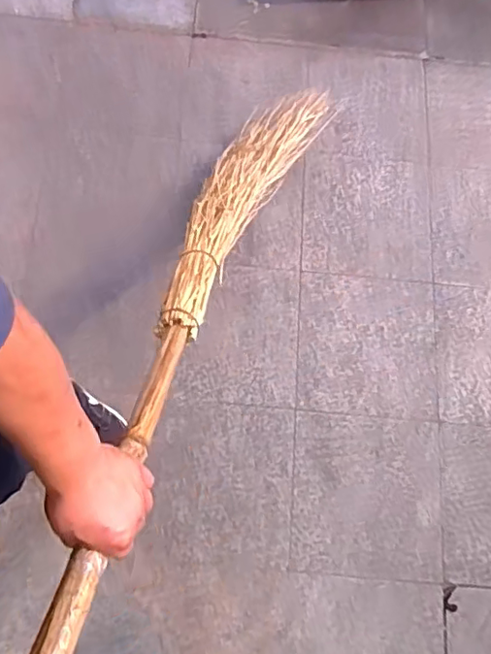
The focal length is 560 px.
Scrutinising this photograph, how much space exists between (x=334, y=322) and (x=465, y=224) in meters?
0.40

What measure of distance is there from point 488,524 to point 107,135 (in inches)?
46.42

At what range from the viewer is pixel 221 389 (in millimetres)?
1189

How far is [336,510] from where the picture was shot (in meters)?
1.17

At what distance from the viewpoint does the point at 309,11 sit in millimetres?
1408

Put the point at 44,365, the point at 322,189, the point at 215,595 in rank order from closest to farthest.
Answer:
the point at 44,365
the point at 215,595
the point at 322,189

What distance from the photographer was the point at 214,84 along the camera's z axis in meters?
1.34

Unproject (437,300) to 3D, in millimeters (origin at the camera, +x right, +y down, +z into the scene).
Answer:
(426, -66, 1290)

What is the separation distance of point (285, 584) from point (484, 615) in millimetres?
377

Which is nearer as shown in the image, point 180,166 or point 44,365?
point 44,365

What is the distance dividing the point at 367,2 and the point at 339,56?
0.646 feet

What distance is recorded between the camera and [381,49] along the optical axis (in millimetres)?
1400

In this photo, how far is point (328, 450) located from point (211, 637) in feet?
1.31

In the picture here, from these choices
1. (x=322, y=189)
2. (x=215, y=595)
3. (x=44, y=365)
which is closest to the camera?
(x=44, y=365)

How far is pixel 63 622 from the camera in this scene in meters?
0.46

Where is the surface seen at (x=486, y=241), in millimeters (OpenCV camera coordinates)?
(555, -205, 1325)

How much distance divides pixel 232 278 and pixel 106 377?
0.34 metres

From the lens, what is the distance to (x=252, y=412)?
1.19 m

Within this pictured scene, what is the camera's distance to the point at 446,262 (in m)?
1.31

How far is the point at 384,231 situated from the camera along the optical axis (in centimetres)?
130.3

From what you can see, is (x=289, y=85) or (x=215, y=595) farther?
(x=289, y=85)

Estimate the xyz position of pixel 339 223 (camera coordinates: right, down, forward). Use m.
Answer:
(0.213, -0.242, 1.292)

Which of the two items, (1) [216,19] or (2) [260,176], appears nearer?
(2) [260,176]
